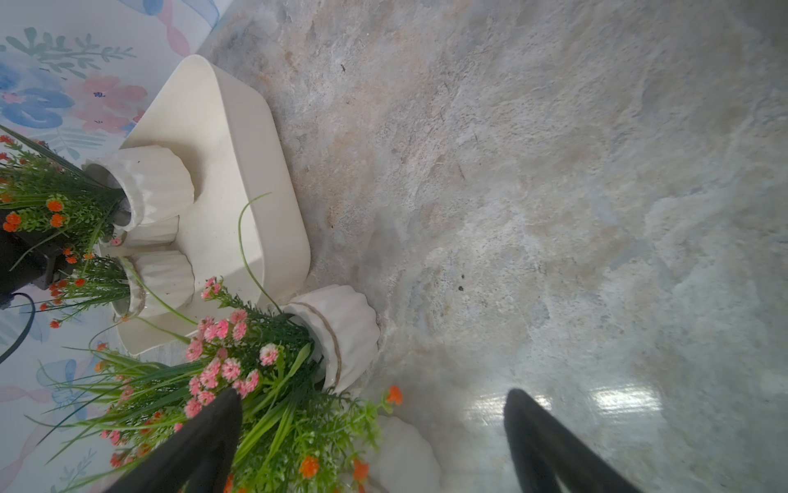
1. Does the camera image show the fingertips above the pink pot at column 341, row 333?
nope
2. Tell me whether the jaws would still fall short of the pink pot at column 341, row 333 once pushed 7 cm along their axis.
yep
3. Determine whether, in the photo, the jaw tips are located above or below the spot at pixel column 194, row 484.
above
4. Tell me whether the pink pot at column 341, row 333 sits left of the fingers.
yep
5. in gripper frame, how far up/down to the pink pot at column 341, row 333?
down 8.6 cm
